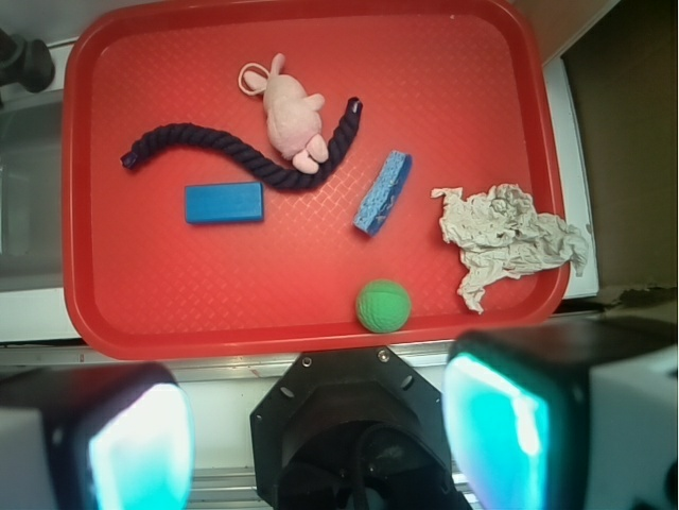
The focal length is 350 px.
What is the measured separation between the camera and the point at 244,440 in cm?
27.5

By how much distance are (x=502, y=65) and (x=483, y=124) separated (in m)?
0.06

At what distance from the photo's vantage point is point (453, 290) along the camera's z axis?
282mm

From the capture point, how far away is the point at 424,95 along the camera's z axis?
0.29 meters

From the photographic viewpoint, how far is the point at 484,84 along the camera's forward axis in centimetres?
29.3

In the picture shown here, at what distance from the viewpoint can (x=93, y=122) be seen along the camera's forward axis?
0.28m

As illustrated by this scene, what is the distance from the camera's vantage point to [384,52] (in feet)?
0.96

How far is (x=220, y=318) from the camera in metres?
0.28

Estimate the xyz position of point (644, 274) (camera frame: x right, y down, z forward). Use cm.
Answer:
(24.8, 1.1, 24.8)

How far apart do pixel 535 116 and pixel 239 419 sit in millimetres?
349

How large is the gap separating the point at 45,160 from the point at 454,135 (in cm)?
35.1

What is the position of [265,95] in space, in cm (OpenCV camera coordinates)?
(-4.4, -12.7, 26.6)

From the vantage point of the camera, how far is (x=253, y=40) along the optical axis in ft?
0.96

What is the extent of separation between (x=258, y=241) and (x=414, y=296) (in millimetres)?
133

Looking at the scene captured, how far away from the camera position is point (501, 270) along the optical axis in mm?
271

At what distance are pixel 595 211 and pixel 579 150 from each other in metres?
0.06

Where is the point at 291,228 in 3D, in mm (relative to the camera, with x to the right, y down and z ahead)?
(-25, -25, 282)

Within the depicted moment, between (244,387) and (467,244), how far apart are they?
0.678 ft
